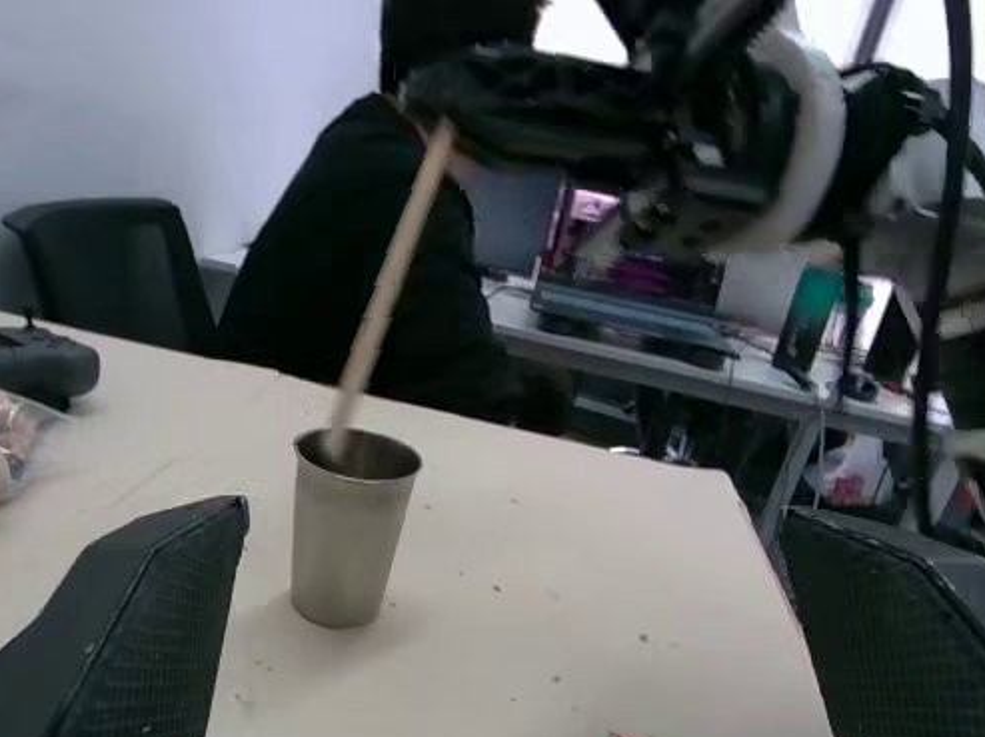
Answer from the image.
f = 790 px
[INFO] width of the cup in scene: 5 cm.
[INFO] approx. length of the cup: 10 cm.
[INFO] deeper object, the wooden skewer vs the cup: The cup.
